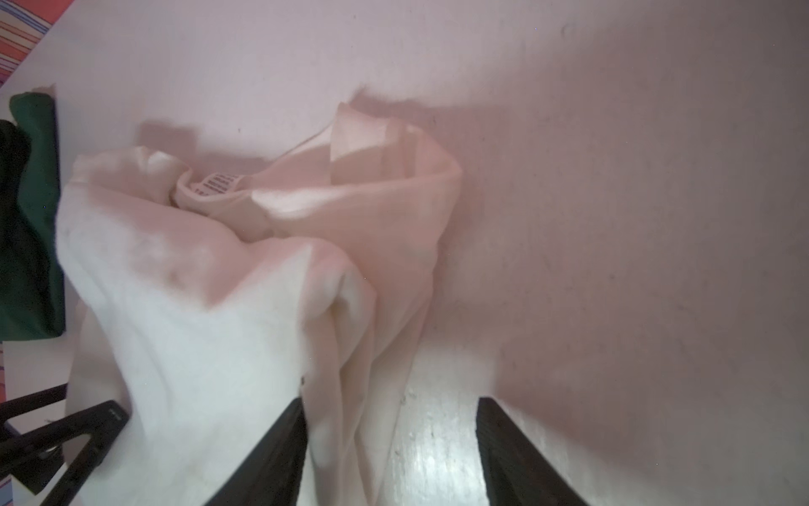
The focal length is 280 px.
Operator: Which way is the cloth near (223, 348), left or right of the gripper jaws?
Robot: left
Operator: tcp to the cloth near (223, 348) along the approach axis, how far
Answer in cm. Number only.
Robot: 2.1
